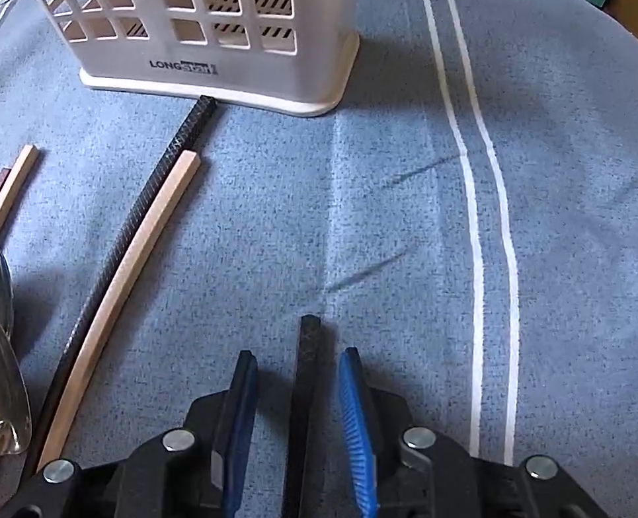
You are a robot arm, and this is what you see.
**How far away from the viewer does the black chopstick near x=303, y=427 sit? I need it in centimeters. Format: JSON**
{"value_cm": 12}

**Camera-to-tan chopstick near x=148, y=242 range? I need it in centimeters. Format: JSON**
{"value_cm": 14}

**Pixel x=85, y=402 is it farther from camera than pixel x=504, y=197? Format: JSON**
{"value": false}

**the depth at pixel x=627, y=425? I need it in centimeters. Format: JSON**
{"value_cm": 12}

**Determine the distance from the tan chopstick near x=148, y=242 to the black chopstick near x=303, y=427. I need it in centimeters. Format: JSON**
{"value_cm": 8}

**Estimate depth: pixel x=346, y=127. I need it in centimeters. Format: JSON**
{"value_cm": 16}

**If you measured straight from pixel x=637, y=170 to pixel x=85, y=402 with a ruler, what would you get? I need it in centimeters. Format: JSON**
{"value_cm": 26}

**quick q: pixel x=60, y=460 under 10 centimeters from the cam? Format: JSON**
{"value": true}

